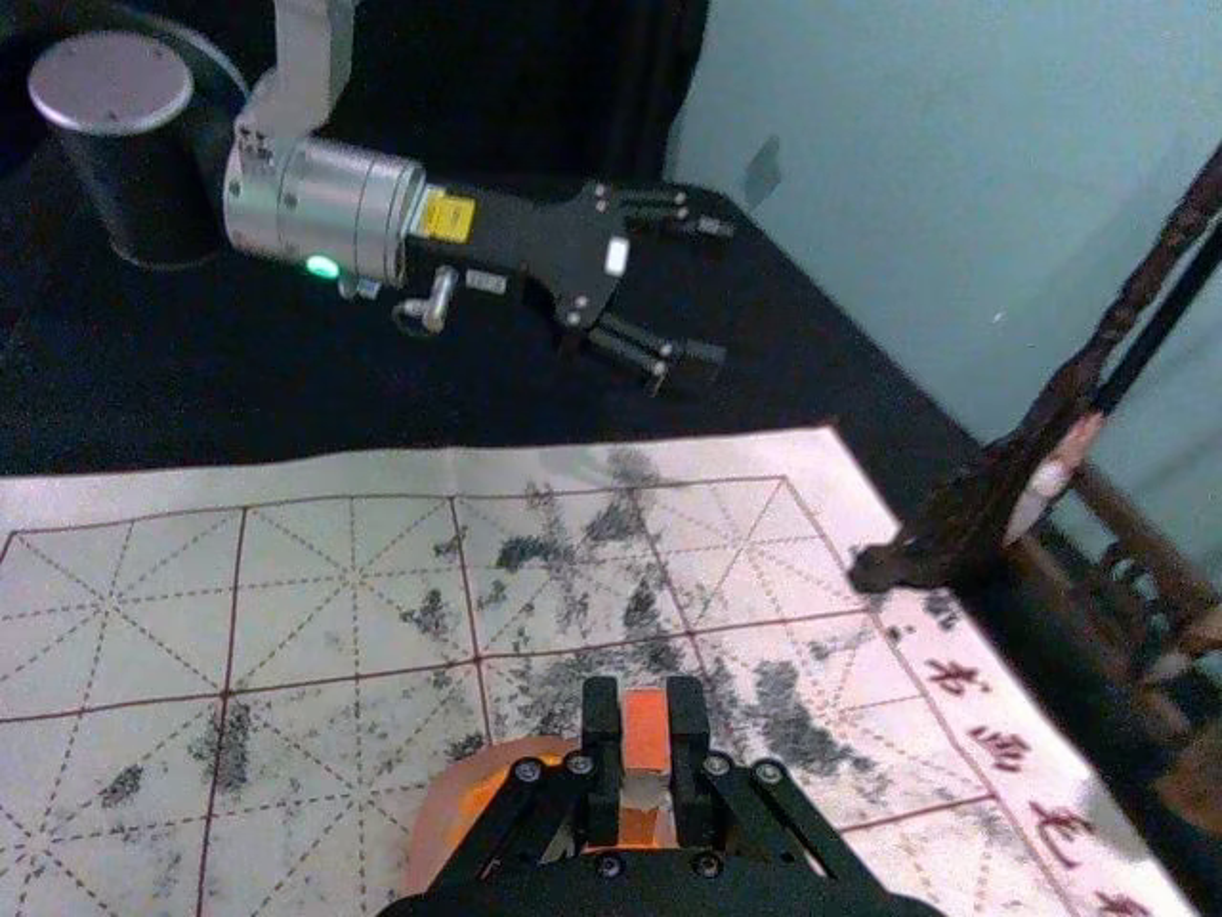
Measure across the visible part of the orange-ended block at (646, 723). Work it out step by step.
Physical span ≈ 1.6 cm
Edge pixels: (646, 688), (646, 770)
Apparent span = 770 - 688 = 82 px
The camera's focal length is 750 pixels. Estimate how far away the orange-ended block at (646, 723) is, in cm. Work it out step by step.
Distance = focal length · physical span / apparent span = 750 · 1.6 / 82 = 14.6 cm
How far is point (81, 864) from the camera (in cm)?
24.0
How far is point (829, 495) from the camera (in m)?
0.442
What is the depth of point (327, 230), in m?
0.318
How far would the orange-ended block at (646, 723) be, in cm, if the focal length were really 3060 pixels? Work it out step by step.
Distance = focal length · physical span / apparent span = 3060 · 1.6 / 82 = 59.7 cm
